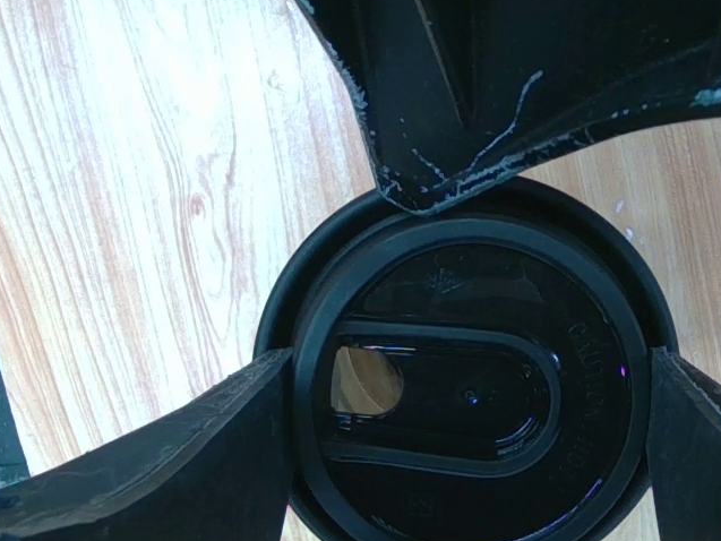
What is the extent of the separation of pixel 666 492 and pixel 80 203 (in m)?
0.202

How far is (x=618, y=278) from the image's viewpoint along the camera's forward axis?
144 millimetres

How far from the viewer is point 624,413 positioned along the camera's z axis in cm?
13.7

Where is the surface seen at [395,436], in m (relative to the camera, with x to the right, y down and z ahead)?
(0.007, 0.032, 0.142)

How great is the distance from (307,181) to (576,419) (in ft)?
0.444

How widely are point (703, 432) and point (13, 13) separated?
0.240 metres

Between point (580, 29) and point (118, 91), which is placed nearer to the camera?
point (580, 29)

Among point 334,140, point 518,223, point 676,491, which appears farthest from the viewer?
point 334,140

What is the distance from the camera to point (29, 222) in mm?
252

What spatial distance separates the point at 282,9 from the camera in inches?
9.54

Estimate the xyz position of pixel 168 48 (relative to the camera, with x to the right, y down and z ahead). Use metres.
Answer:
(-0.060, -0.071, 0.246)

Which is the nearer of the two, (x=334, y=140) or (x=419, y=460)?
(x=419, y=460)

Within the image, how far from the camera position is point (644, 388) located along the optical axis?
135mm

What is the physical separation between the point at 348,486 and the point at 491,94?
0.080 meters

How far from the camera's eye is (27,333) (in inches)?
9.98

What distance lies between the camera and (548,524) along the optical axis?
0.459 ft

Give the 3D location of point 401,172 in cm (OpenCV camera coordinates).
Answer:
(0.8, -1.7, 12.9)

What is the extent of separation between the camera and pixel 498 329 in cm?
13.8

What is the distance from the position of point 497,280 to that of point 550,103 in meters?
0.048

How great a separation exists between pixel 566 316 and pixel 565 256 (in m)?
0.012

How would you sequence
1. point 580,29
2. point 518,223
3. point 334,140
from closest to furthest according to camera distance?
1. point 580,29
2. point 518,223
3. point 334,140

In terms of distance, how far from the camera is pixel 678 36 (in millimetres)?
75

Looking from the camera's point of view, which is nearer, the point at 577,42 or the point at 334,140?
the point at 577,42
